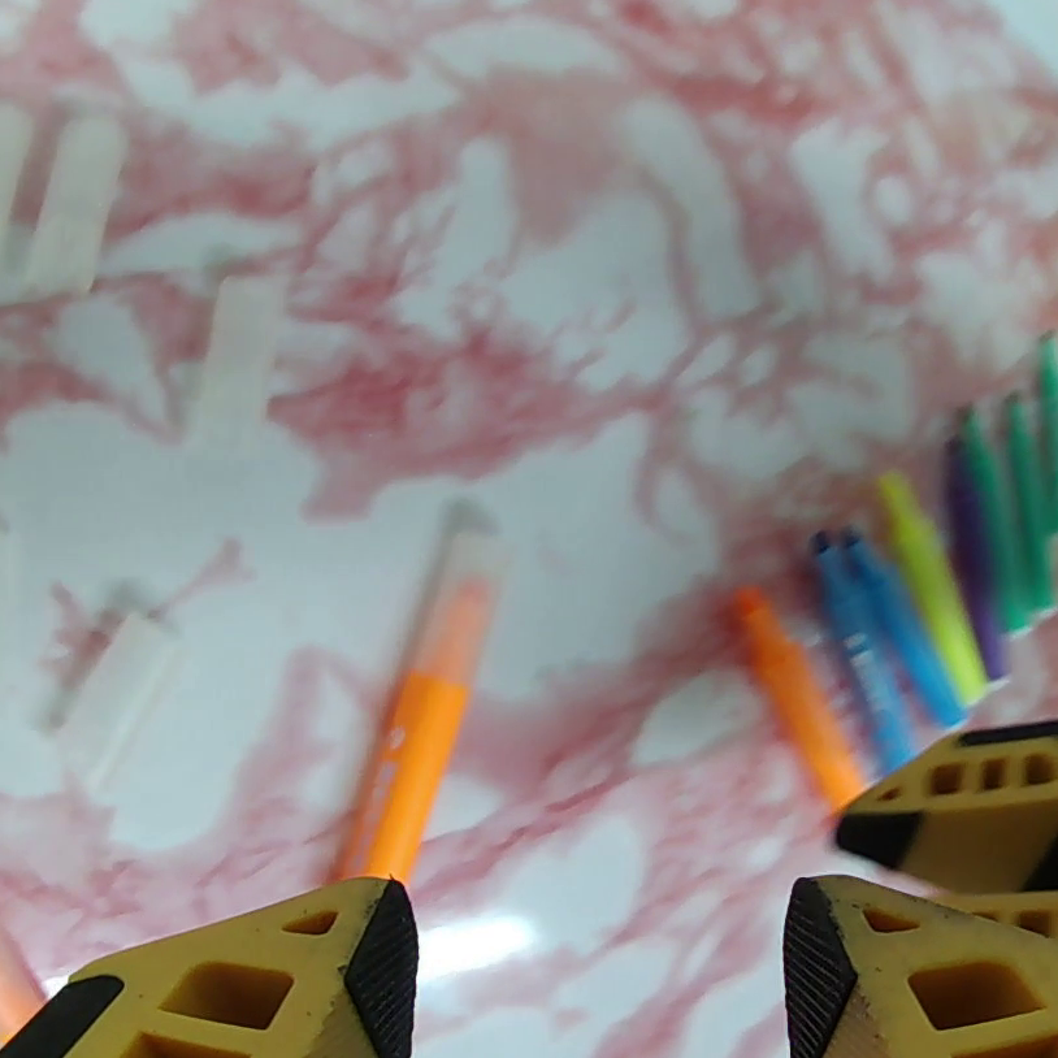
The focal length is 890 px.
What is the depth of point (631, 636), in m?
0.25
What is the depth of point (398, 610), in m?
0.20
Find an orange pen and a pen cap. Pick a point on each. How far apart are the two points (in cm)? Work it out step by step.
Orange pen: pixel (425, 719), depth ≈ 19.8 cm
Pen cap: pixel (471, 571), depth ≈ 21.5 cm
Difference across the image ≈ 3.5 cm
Depth difference = 21.5 - 19.8 = 1.7 cm
Distance = √(difference across the image² + depth difference²) = √(3.5² + 1.7²) = 3.9 cm
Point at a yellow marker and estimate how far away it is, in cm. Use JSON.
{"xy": [915, 543], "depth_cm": 33.3}
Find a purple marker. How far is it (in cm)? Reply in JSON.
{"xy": [967, 524], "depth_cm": 37.1}
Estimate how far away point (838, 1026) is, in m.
0.07
